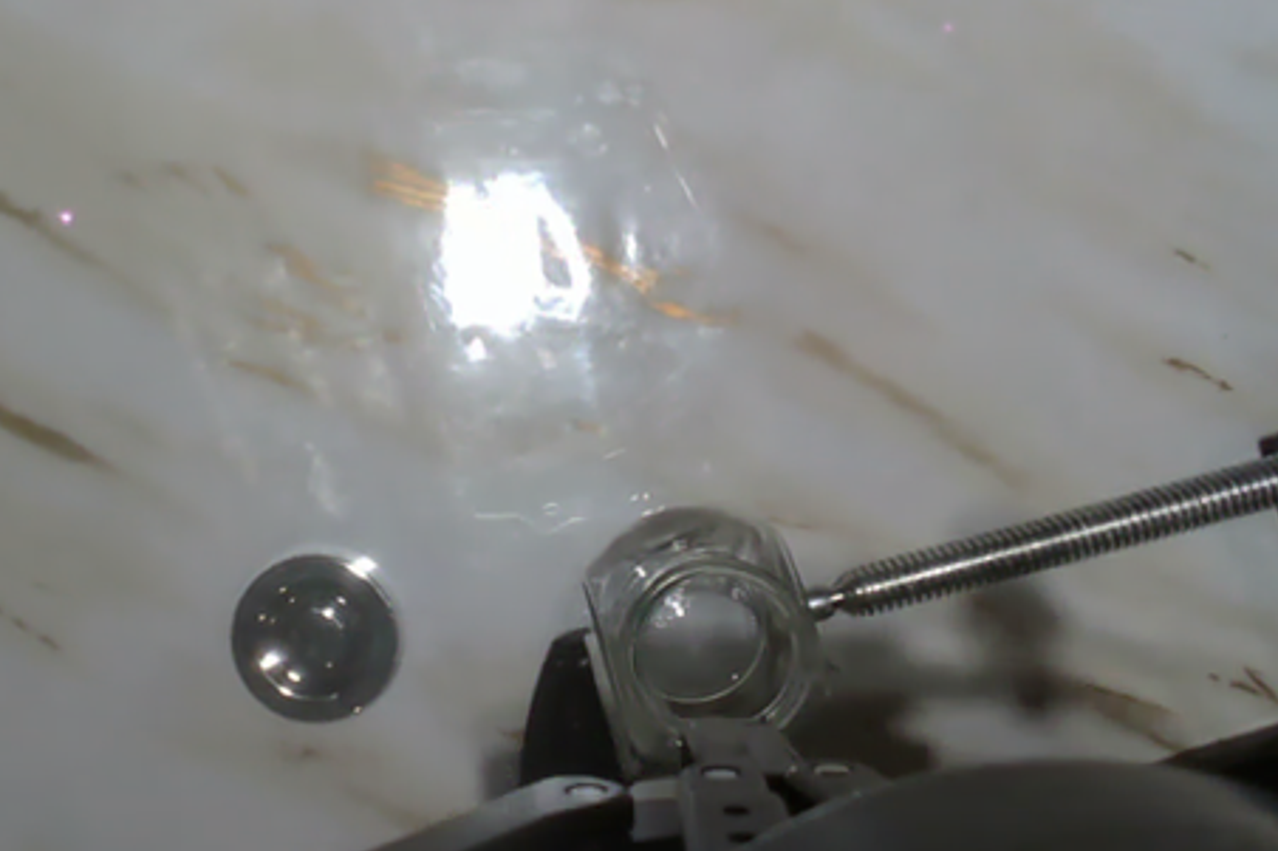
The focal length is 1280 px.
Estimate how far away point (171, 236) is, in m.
0.418
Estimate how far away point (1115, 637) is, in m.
0.406
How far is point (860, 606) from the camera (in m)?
0.397
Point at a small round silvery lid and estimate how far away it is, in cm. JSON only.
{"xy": [312, 617], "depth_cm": 41.8}
